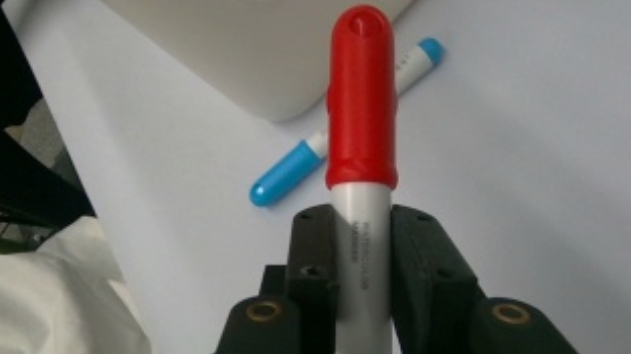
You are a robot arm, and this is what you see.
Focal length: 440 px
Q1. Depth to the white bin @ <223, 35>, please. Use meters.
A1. 0.195 m

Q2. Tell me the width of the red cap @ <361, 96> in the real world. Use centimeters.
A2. 1.7 cm

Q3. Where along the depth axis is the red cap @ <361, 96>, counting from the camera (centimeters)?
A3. 10.4 cm

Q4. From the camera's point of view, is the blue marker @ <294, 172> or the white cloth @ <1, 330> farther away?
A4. the white cloth

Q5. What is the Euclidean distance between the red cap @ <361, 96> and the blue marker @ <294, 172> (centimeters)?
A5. 14.9 cm

